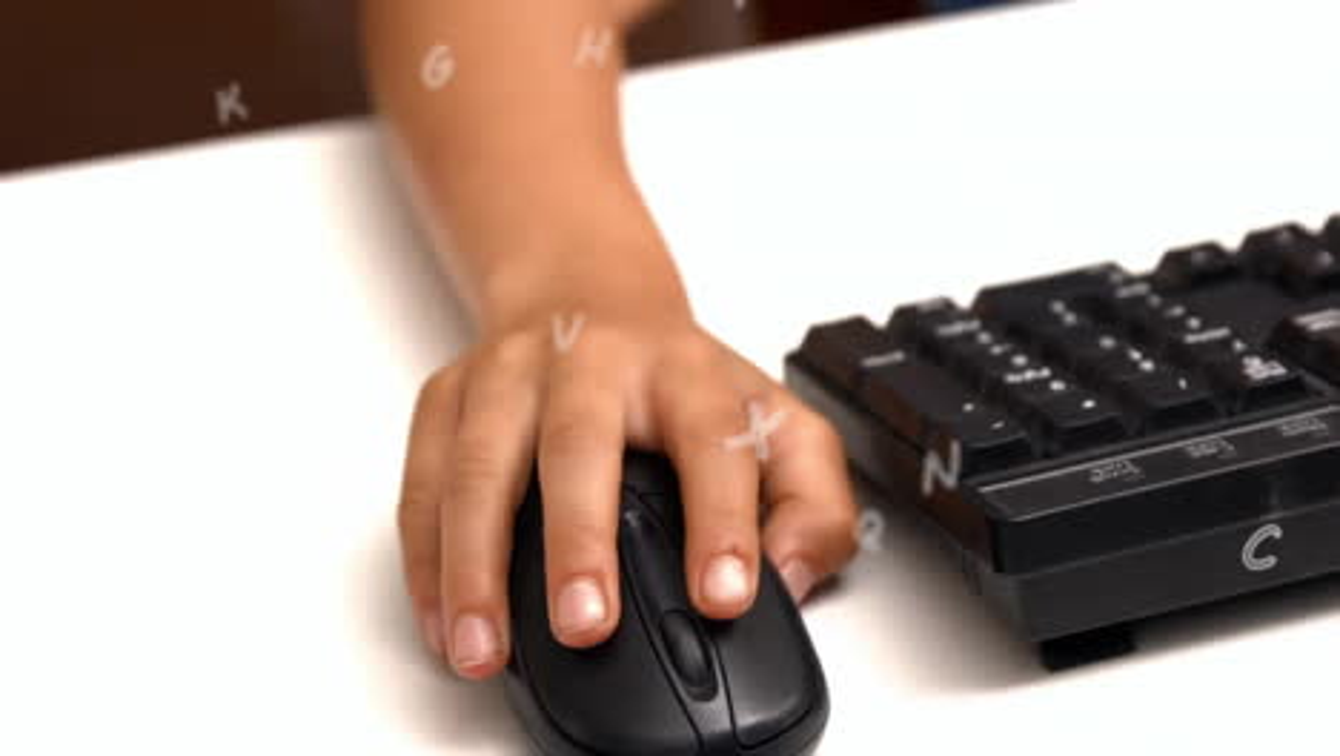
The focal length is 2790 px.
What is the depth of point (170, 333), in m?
0.69
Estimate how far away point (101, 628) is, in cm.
57.7
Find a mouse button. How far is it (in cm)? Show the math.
Position in the image: (768, 665)
Opposite edges: (765, 568), (771, 737)
Size in the image = √((771 - 765)² + (737 - 568)²) = 169 px
Physical size ≈ 3.0 cm
Distance from the camera = focal length × physical size / size in the image = 2790 × 3.0 / 169 = 49.5 cm
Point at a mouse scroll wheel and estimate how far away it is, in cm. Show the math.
Position in the image: (688, 654)
Opposite edges: (671, 614), (708, 697)
Size in the image = √((708 - 671)² + (697 - 614)²) = 91 px
Physical size ≈ 1.6 cm
Distance from the camera = focal length × physical size / size in the image = 2790 × 1.6 / 91 = 49.1 cm
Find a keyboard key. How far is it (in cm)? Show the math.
Position in the image: (943, 413)
Opposite edges: (868, 376), (1029, 456)
Size in the image = √((1029 - 868)² + (456 - 376)²) = 180 px
Physical size ≈ 3.6 cm
Distance from the camera = focal length × physical size / size in the image = 2790 × 3.6 / 180 = 55.8 cm
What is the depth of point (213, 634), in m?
0.57
